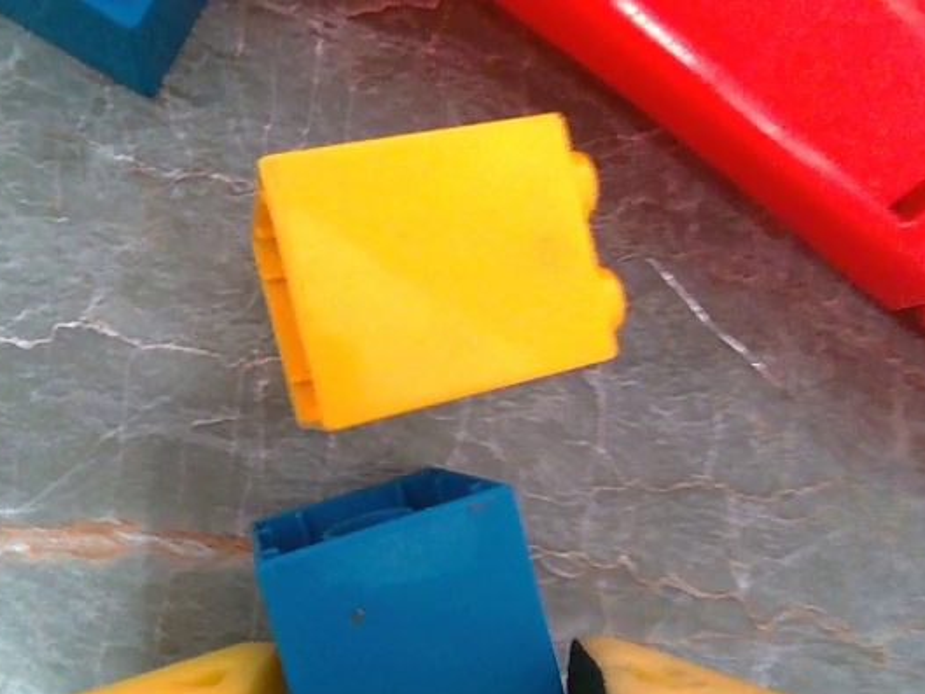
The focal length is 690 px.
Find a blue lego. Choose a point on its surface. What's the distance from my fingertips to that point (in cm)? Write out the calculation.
Where the fingertips would meet: pixel (421, 675), depth ≈ 9.4 cm
Blue lego: pixel (404, 603), depth ≈ 7.6 cm
Ahead = object depth - fingertip depth = 7.6 - 9.4 = -1.8 cm
Right of the fingertips ≈ -0.2 cm
Down from the fingertips ≈ -1.5 cm
Distance = √(ahead² + right² + down²) = √((-1.8)² + (-0.2)² + (-1.5)²) = 2.4 cm
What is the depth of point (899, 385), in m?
0.139
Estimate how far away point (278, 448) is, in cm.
10.7
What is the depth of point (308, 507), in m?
0.102
